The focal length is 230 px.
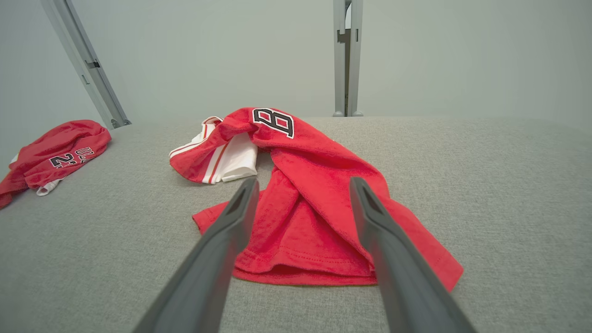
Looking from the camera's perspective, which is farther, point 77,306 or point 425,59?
point 425,59

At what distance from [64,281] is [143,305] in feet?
0.344

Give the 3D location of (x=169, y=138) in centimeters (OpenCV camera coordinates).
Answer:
(-25.0, -5.4, 44.9)

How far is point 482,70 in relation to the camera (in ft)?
2.177

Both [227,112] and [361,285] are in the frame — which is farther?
[227,112]

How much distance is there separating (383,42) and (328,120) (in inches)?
16.25

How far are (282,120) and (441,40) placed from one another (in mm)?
638

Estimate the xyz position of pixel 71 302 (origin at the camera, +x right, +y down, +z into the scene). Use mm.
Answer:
(-212, 129, 204)

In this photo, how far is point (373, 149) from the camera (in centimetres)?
33.4

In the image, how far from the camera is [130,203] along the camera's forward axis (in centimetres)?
29.3

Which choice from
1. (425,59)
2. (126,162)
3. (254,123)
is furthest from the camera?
(425,59)

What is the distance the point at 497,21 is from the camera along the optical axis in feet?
1.942

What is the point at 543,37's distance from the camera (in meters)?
0.584

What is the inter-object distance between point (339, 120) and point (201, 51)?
643 millimetres

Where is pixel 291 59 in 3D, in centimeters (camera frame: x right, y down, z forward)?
(-1.4, -35.9, 77.2)

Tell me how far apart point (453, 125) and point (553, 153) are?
0.134 metres

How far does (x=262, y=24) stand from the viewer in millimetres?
731

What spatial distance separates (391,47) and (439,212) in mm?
629

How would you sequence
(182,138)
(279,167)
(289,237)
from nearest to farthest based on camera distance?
(289,237), (279,167), (182,138)

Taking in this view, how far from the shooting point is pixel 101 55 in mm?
889

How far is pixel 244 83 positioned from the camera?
0.848m

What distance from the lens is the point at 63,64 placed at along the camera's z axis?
2.465ft

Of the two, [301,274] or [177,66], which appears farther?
[177,66]
